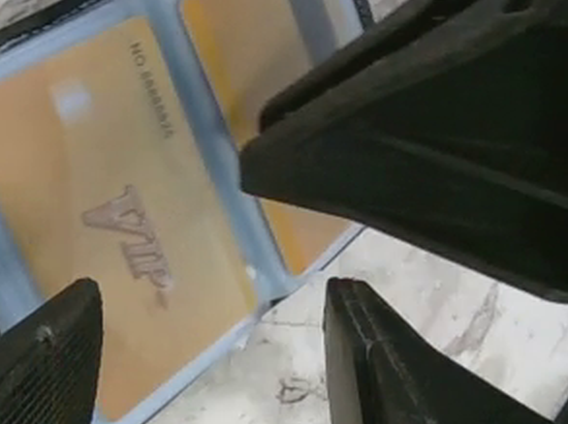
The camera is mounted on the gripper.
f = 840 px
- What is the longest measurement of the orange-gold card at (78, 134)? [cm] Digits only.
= 8
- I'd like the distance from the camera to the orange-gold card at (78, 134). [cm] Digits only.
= 20
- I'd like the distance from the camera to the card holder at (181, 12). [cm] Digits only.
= 21
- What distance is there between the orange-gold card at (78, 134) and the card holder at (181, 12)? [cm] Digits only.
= 4
